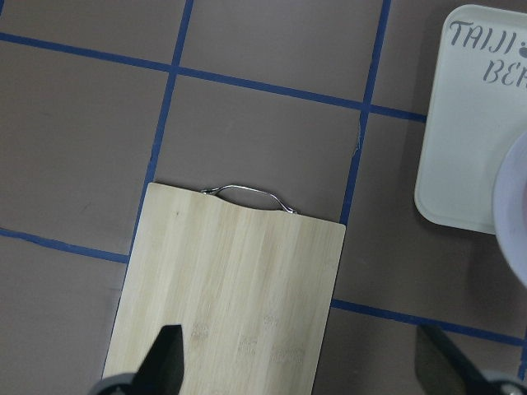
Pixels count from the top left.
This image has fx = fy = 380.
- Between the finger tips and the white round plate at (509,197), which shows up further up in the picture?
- The white round plate at (509,197) is further up in the picture.
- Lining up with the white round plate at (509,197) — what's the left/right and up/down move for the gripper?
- Move 24.2 centimeters right and 3.1 centimeters up.
